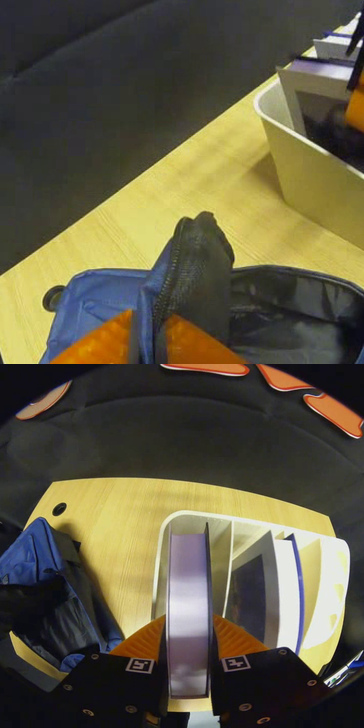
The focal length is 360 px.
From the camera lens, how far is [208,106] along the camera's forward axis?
671 millimetres

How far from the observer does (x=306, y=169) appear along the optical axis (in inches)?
15.83

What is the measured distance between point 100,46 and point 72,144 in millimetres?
182

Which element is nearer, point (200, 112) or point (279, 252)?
point (279, 252)

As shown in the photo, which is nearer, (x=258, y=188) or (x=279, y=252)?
(x=279, y=252)

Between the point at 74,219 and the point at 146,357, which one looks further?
the point at 74,219

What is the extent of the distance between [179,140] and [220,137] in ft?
0.267

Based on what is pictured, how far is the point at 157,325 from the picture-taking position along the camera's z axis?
0.409 ft

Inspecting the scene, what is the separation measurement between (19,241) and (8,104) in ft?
0.957

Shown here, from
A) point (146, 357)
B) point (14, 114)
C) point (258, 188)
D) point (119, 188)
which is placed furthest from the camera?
point (119, 188)

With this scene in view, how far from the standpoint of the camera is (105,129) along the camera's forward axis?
554mm

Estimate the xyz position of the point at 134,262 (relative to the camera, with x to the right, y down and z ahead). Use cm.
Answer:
(-7.3, 14.5, 53.5)

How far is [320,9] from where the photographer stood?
710 mm

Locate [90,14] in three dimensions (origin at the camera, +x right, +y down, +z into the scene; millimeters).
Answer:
(-119, -262, 417)

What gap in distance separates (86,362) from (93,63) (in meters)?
0.467

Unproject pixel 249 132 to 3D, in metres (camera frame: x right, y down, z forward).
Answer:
(0.129, -0.105, 0.648)

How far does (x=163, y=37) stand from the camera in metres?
0.513

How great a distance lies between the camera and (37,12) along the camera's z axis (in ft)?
1.213

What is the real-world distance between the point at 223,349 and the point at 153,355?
0.080ft

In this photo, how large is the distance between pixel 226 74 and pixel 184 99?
0.359ft

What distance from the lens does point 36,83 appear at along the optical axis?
17.16 inches

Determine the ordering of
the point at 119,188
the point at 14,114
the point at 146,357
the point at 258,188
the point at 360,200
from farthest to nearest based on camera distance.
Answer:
1. the point at 119,188
2. the point at 258,188
3. the point at 14,114
4. the point at 360,200
5. the point at 146,357

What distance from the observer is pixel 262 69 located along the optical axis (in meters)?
0.704
